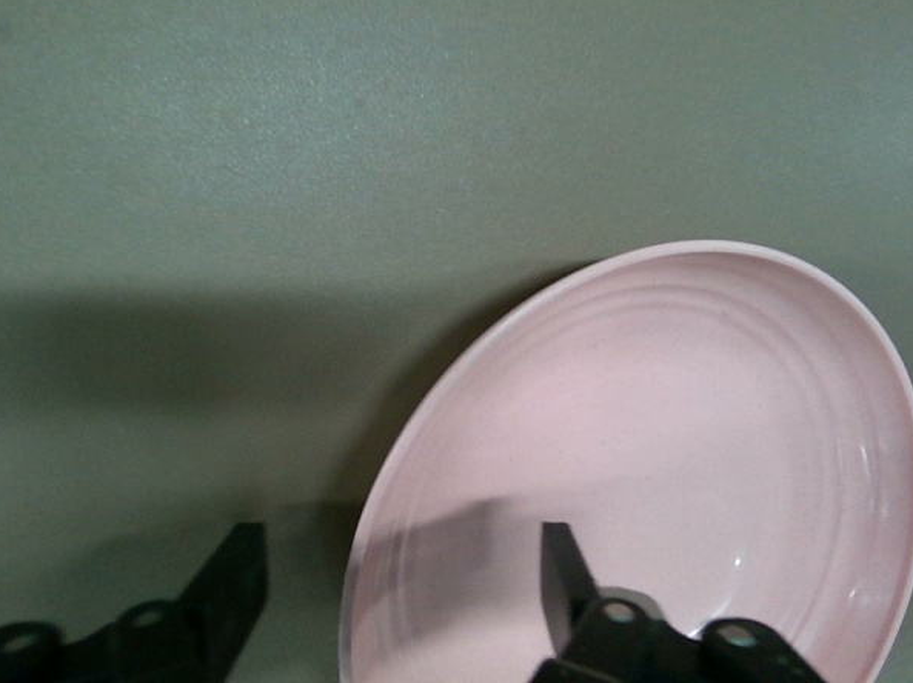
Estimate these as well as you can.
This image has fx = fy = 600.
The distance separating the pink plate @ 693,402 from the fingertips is 10.3 cm.
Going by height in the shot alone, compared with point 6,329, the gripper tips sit lower.
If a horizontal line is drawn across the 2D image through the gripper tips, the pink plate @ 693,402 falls above it.
